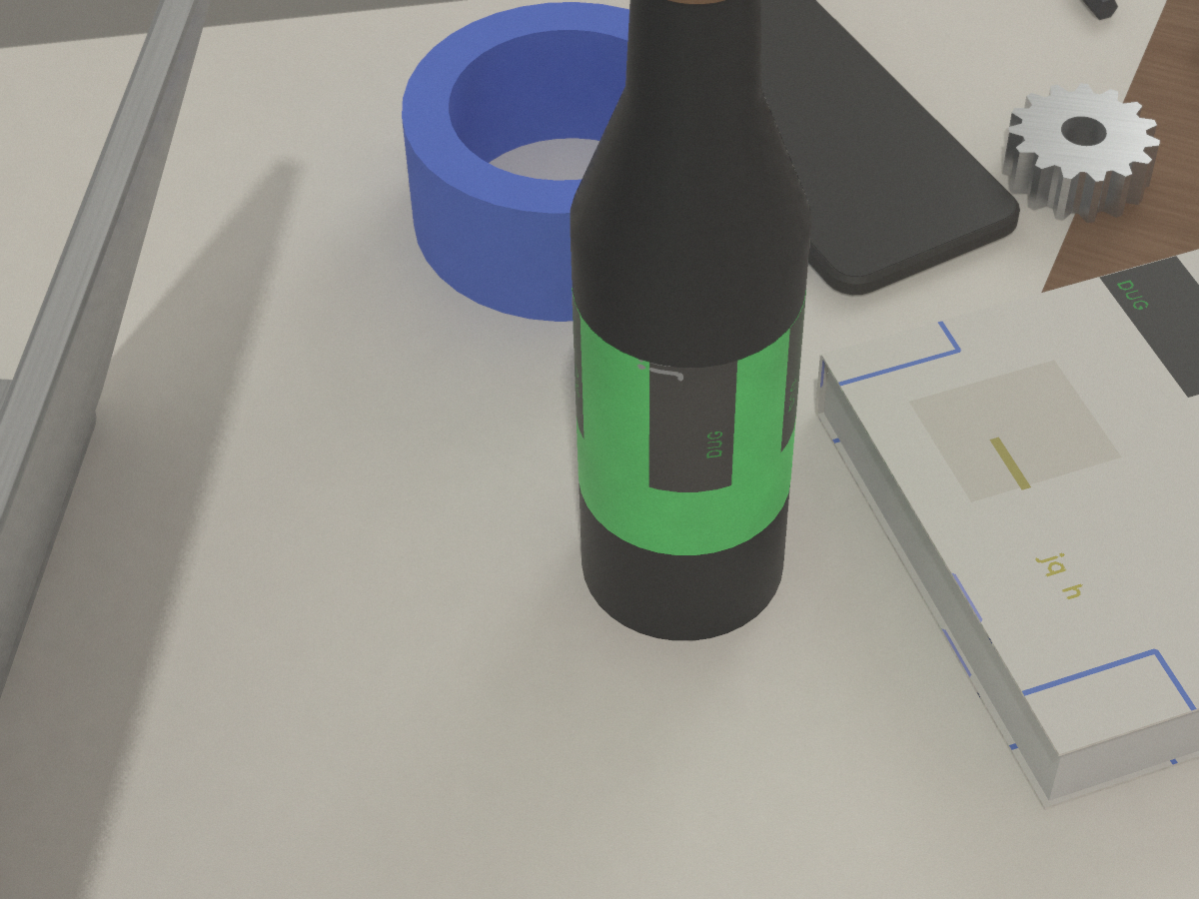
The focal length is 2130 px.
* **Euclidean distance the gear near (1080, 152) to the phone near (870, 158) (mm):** 71
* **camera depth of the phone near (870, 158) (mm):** 736
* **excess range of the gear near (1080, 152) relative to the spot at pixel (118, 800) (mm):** 139
